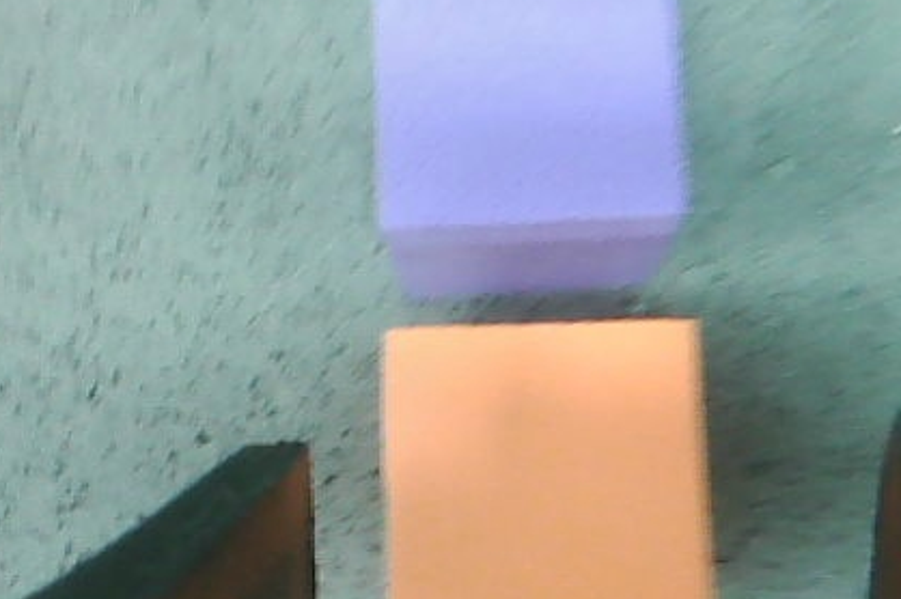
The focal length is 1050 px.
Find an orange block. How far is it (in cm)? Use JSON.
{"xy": [544, 444], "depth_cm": 19.5}
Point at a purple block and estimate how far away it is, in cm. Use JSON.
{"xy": [531, 160], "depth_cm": 20.9}
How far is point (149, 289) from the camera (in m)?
0.26
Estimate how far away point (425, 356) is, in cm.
19.8
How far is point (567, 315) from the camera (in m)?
0.26
